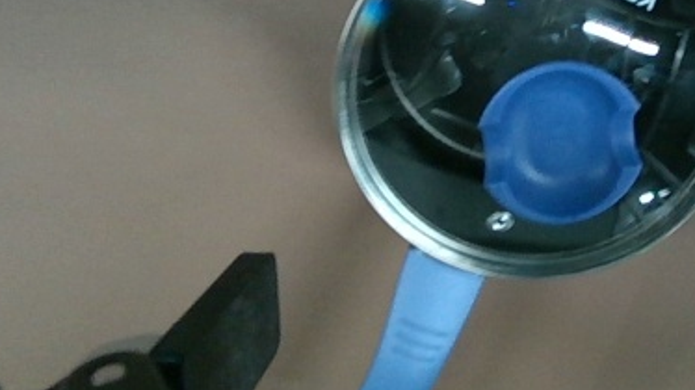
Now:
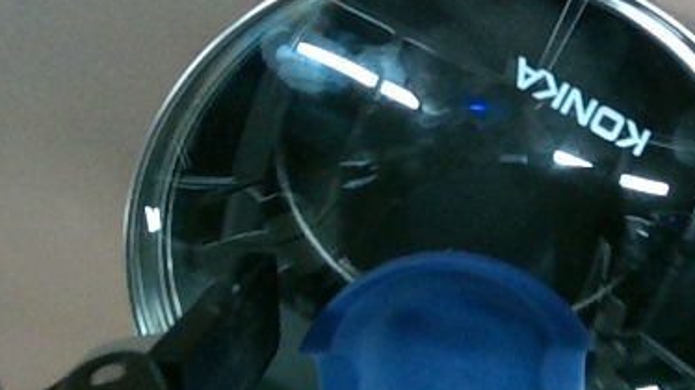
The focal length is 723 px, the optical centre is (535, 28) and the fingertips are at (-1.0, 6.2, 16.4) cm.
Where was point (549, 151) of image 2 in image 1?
[581, 25]
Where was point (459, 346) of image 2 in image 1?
[563, 118]
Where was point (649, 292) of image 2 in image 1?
[647, 123]
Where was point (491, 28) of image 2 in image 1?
out of view
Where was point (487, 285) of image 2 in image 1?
[579, 79]
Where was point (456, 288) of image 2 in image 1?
[561, 83]
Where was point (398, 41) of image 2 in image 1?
out of view
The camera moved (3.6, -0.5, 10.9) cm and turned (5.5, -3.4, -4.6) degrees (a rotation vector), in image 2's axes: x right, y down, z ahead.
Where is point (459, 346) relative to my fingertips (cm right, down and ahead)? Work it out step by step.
Same point in image 1: (563, 118)
Lens distortion: small
Corrected for the turn = (563, 118) rotated by (-5.5, 3.4, 4.6) degrees = (597, 194)
Parallax in y = 194 − 346 = -152 px
Pixels from centre = 194 − 28 = 166 px
Depth = (focal length × move down − pixels from centre × move ahead) ÷ parallax = (723 × (-0.5) − 166 × 10.9) ÷ (-152) = (-361.5 − 1809.4) ÷ (-152) = -2170.9 ÷ (-152) = 14.3 cm
Right of the camera = (x − centre x) × depth ÷ focal length = (459 − 535) × 14.3 ÷ 723 = -1.5 cm
Down from the camera = (y − centre y) × depth ÷ focal length = (346 − 28) × 14.3 ÷ 723 = 6.3 cm
From the fingertips = (right, down, depth) − fingertips = (-1.5, 6.3, 14.3) − (-1.0, 6.2, 16.4) = (-0.5, 0.1, -2.1) cm
Would closing now pinch that exact spot? yes
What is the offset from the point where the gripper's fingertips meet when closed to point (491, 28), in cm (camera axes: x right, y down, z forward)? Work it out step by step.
Same point in image 1: out of view, so can't triangulate
Depth ≈ 19.6 cm
Right of the camera = (x − centre x) × depth ÷ focal length = (491 − 535) × 19.6 ÷ 723 = -1.2 cm
Down from the camera = (y − centre y) × depth ÷ focal length = (28 − 28) × 19.6 ÷ 723 = 0.0 cm
From the fingertips = (right, down, depth) − fingertips = (-1.2, 0.0, 19.6) − (-1.0, 6.2, 16.4) = (-0.2, -6.2, 3.2) cm
Would closing now pinch that exact spot? no
